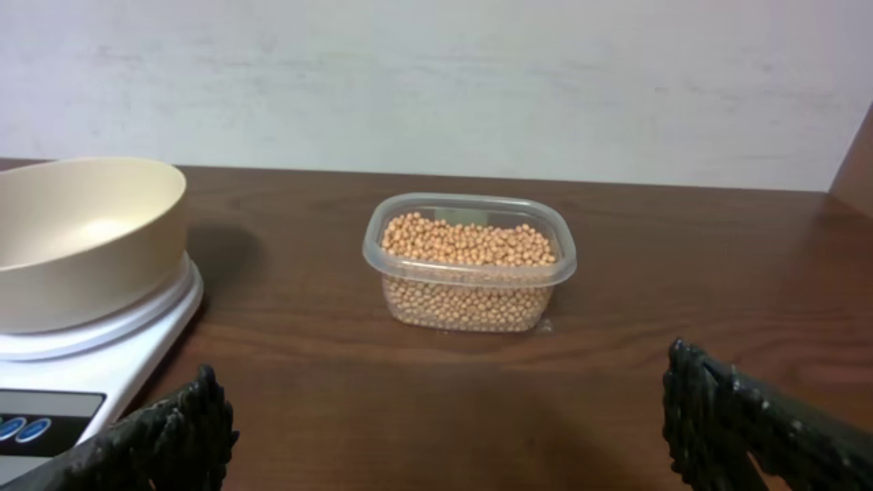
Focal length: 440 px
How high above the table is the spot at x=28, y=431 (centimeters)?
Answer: about 1.9 cm
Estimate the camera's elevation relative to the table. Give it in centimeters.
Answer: about 24.4 cm
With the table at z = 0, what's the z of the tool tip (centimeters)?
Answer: about 16.4 cm
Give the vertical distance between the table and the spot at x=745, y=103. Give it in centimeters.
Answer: about 11.5 cm
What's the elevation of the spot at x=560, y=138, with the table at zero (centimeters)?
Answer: about 6.1 cm
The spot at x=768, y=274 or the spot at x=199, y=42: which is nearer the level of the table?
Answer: the spot at x=768, y=274
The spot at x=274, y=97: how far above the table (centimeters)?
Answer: about 10.0 cm
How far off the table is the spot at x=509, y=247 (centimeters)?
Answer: about 5.3 cm
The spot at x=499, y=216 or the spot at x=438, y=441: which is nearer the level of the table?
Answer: the spot at x=438, y=441
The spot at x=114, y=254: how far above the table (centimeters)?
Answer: about 9.2 cm
